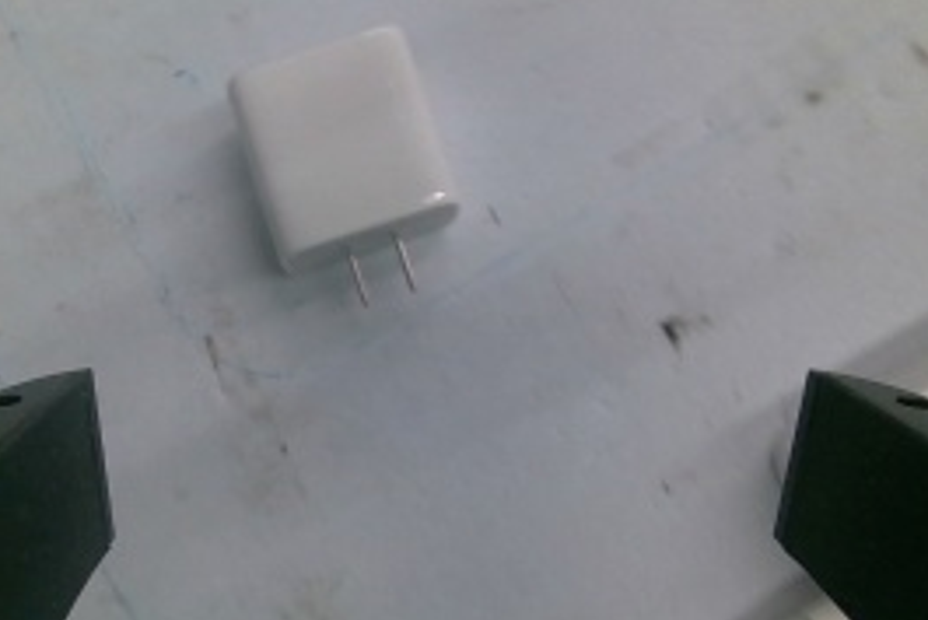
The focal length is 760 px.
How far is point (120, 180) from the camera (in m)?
0.212
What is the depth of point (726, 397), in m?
0.206
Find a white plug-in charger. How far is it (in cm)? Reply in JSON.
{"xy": [351, 176], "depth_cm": 18.5}
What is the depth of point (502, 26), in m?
0.213
